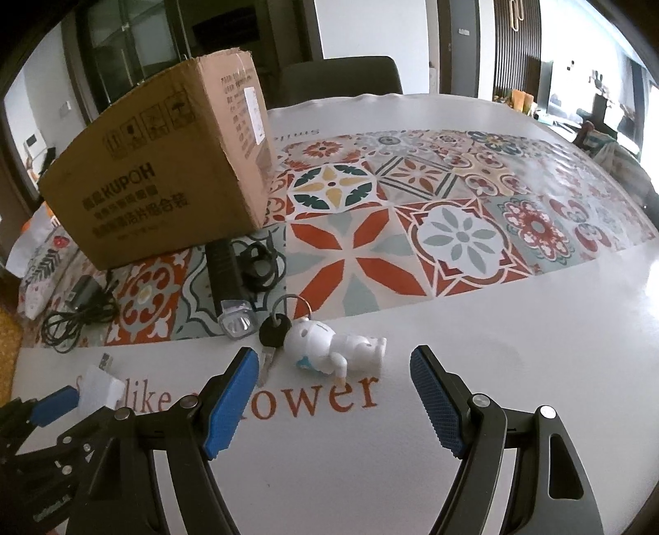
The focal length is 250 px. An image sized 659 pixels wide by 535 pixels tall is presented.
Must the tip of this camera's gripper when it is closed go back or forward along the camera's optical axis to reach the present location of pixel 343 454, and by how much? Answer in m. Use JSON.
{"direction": "back", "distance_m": 0.026}

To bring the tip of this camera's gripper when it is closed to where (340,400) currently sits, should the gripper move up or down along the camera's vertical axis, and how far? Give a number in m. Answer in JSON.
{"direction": "down", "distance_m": 0.024}

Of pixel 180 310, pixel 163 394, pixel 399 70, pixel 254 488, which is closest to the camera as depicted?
pixel 254 488

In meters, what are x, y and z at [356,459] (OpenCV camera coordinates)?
(0.011, 0.086, 0.102)

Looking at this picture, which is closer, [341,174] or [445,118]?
[341,174]

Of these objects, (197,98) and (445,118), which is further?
(445,118)

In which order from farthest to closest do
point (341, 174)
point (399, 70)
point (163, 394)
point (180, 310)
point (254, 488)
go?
point (399, 70) → point (341, 174) → point (180, 310) → point (163, 394) → point (254, 488)

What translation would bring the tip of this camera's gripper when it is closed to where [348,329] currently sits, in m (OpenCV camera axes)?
(0.008, -0.010, 0.016)

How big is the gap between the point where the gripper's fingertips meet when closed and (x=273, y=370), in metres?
0.037

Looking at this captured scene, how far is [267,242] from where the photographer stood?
198 mm

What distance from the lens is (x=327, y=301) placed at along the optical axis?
0.158 m

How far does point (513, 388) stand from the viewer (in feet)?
0.353

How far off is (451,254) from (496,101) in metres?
2.745

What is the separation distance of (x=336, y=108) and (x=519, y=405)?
1.796 feet

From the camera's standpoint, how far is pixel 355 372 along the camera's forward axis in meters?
0.129

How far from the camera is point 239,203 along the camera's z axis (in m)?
0.175

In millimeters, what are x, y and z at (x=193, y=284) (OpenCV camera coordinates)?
(-112, 1, 183)

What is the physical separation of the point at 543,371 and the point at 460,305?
72 mm

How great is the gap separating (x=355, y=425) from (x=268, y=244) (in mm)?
146

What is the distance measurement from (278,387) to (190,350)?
7.0 centimetres

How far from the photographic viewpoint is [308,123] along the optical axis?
385 mm

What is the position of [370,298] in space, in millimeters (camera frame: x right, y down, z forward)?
(23, 9, 156)

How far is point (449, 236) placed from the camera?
7.08 inches

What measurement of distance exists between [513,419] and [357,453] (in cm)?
7.5

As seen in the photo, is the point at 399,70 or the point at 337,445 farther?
the point at 399,70

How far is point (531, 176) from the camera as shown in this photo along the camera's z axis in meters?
0.230

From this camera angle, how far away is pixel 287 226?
0.206 metres
